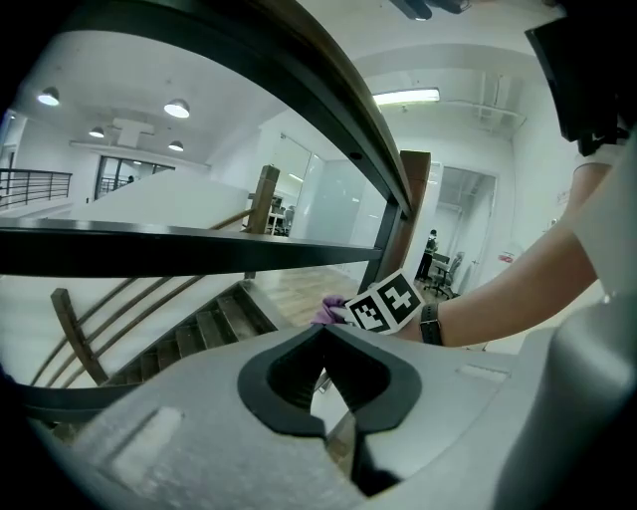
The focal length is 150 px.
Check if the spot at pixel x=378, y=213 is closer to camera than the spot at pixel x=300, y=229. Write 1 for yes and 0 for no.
1

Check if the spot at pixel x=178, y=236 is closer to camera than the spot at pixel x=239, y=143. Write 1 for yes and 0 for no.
1

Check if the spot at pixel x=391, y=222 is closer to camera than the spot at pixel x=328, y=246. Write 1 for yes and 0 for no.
0

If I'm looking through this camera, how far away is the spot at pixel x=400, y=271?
19.9 cm.

